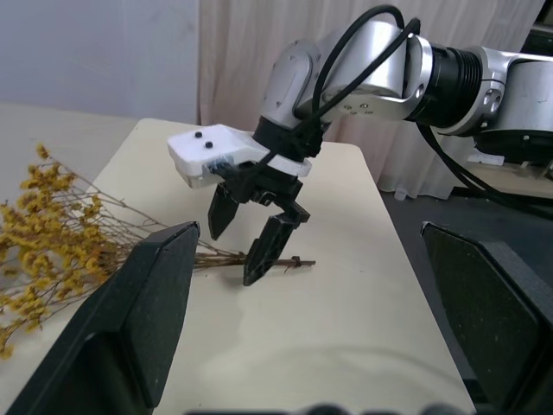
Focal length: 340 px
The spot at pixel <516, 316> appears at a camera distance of 65 mm.
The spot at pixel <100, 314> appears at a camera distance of 62 mm.
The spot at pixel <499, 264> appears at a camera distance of 71 mm.
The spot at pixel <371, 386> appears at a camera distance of 263 mm.
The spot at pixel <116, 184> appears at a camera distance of 432 mm.
